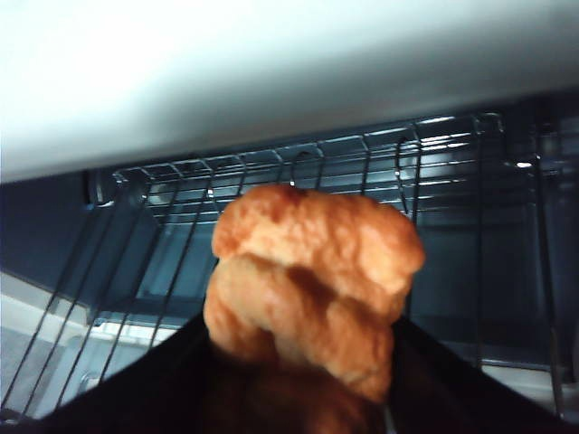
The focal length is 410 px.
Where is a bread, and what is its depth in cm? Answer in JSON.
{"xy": [310, 282], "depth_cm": 8.7}
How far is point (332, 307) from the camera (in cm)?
8.5
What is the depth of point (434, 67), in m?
0.084
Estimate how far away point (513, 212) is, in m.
0.209
